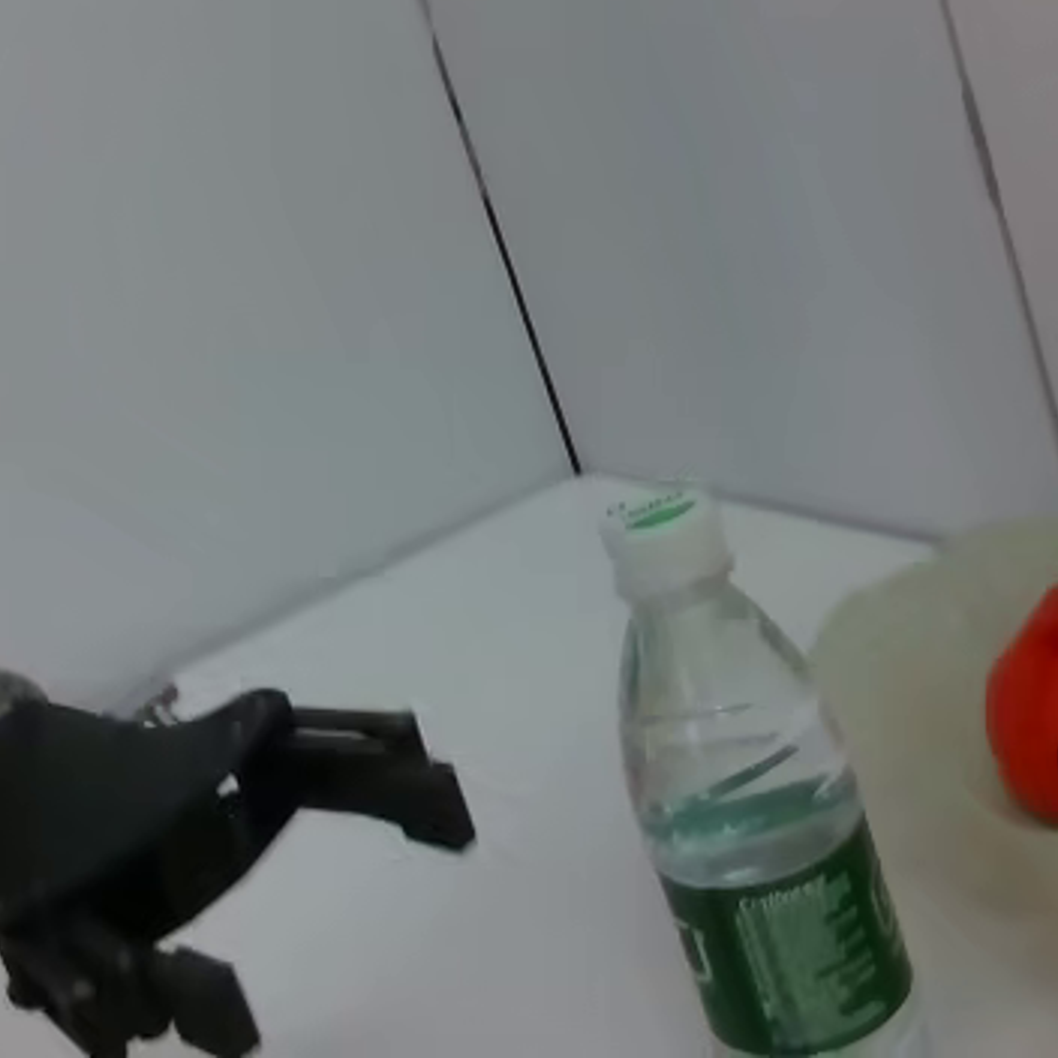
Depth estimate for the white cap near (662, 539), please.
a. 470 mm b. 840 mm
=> a. 470 mm
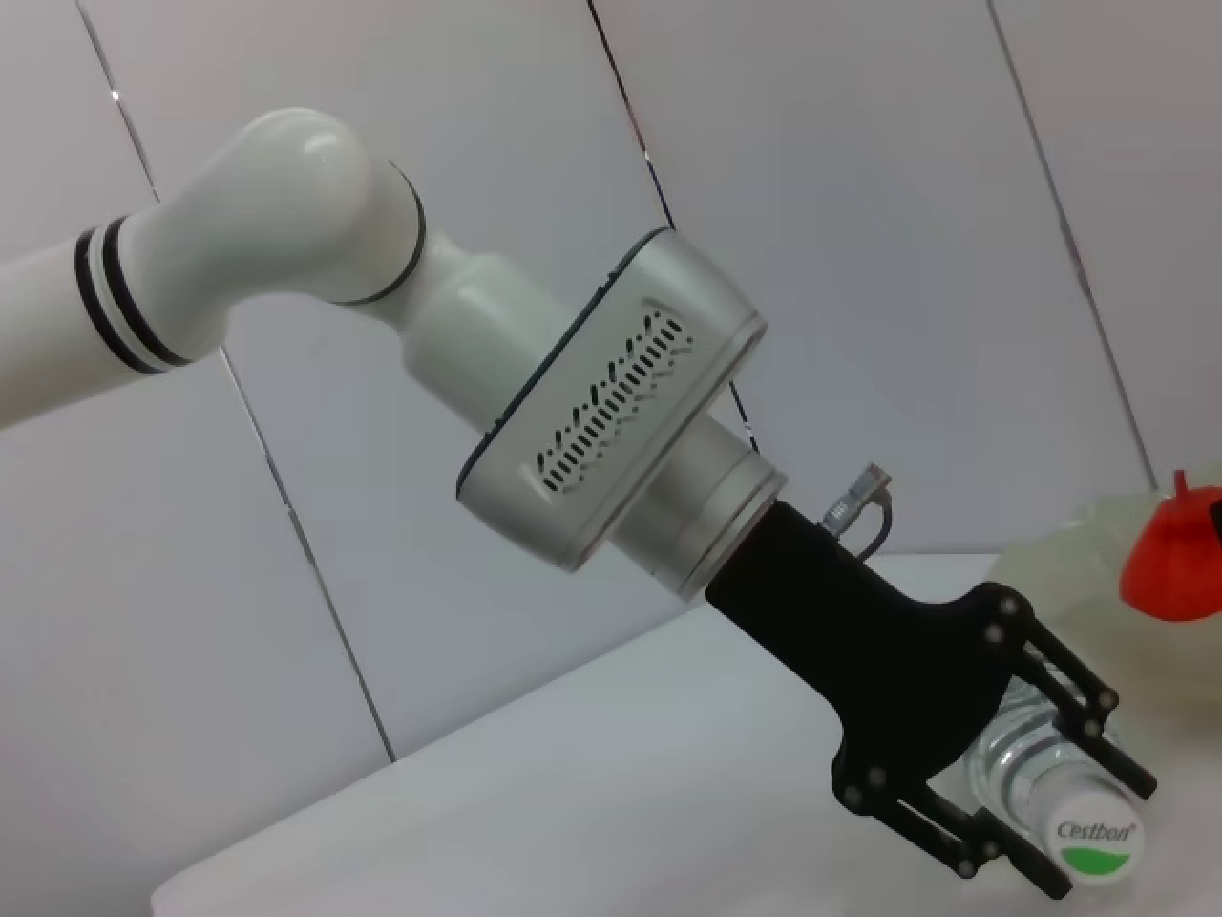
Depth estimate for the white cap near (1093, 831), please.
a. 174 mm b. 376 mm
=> b. 376 mm
